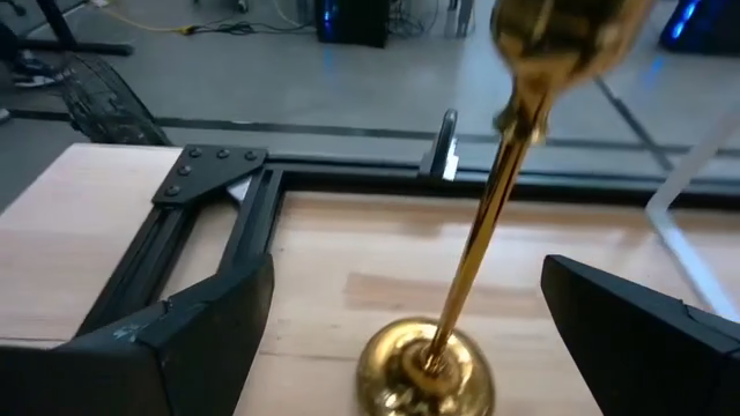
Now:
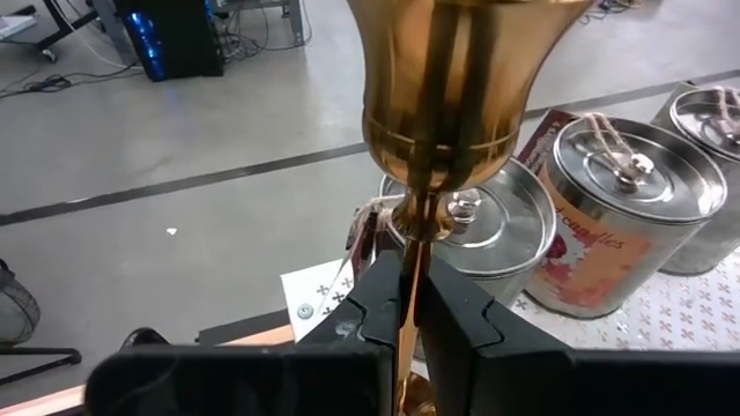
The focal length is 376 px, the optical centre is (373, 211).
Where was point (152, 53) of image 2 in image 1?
[327, 16]
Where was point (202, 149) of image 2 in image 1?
[352, 106]
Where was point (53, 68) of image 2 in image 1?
[243, 16]
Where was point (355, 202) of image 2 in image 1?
hidden
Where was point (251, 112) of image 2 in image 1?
[402, 85]
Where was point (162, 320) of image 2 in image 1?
hidden
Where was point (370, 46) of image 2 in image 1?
moved
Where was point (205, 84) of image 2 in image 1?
[365, 53]
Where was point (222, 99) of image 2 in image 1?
[378, 69]
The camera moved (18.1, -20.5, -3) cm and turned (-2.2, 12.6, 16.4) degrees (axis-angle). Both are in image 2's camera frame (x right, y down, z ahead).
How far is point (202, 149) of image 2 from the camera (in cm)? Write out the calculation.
Same point in image 1: (352, 106)
Lens distortion: small
Corrected for the turn = (352, 106) rotated by (2.2, -12.6, -16.4) degrees = (234, 108)
Shift in y = 108 - 149 = -41 px
Pixels from centre = 108 - 211 = -103 px
Depth = (focal length · move down - pixels from centre · move ahead) / shift = (376 · (-20.5) - (-103) · (-3)) / (-41) = (-7708 - 309) / (-41) = -8017 / (-41) = 195.5 cm
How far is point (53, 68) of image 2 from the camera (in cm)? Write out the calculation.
Same point in image 1: (243, 16)
Lens distortion: small
Corrected for the turn = (243, 16) rotated by (2.2, -12.6, -16.4) degrees = (75, 35)
Shift in y = 35 - 68 = -33 px
Pixels from centre = 35 - 211 = -176 px
Depth = (focal length · move down - pixels from centre · move ahead) / shift = (376 · (-20.5) - (-176) · (-3)) / (-33) = (-7708 - 528) / (-33) = -8236 / (-33) = 249.6 cm
